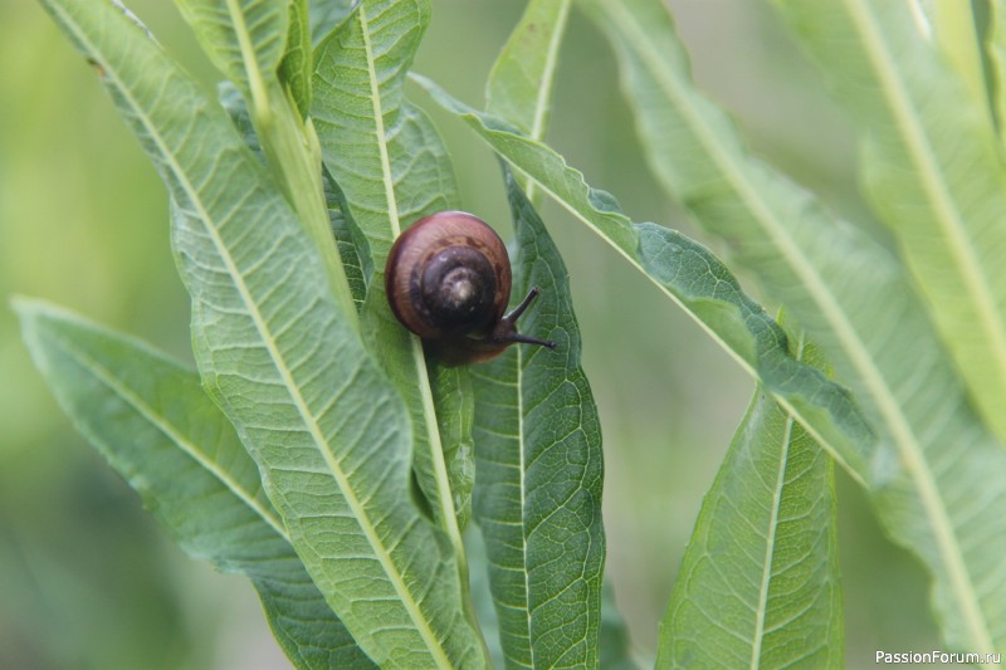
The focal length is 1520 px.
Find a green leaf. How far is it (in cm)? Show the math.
Location: (689, 287)
Edge pixels: (418, 79), (870, 445)
Apparent size = √((870 - 418)² + (445 - 79)²) = 582 px
Physical size ≈ 7.1 cm
Depth = focal length × physical size / apparent size = 1520 × 7.1 / 582 = 18.5 cm
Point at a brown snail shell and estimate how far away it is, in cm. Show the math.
Location: (455, 288)
Edge pixels: (414, 224), (497, 355)
Apparent size = √((497 - 414)² + (355 - 224)²) = 155 px
Physical size ≈ 2.2 cm
Depth = focal length × physical size / apparent size = 1520 × 2.2 / 155 = 21.6 cm
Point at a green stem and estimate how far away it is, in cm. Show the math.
Location: (302, 181)
Edge pixels: (269, 83), (357, 329)
Apparent size = √((357 - 269)² + (329 - 83)²) = 261 px
Physical size ≈ 3.2 cm
Depth = focal length × physical size / apparent size = 1520 × 3.2 / 261 = 18.6 cm
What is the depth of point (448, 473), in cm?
19.8
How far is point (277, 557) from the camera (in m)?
0.214
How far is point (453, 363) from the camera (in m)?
0.207
